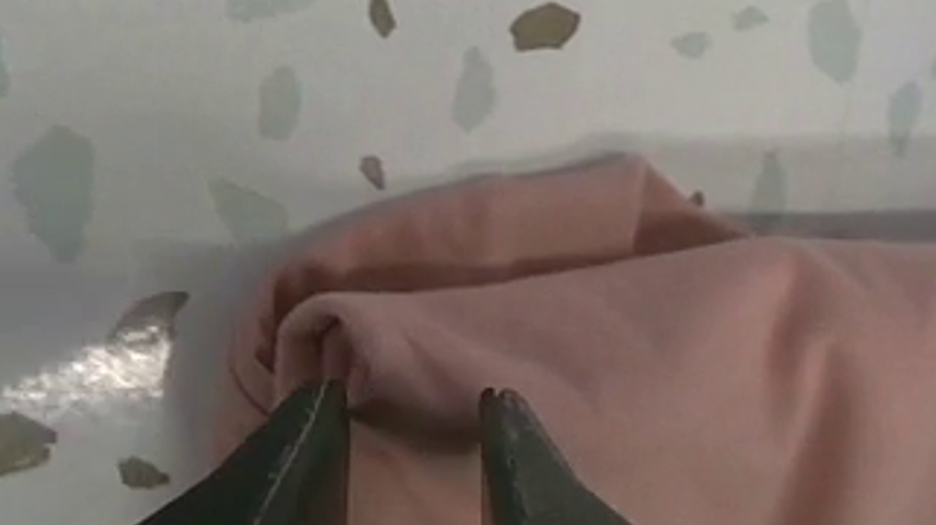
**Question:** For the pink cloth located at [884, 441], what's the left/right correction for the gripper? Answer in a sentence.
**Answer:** The off-center distance of the pink cloth from the gripper centerline is 7.9 cm right.

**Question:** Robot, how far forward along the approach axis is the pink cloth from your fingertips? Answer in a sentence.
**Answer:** Along the tool axis, the pink cloth sits beyond the tool tip by 2.1 cm.

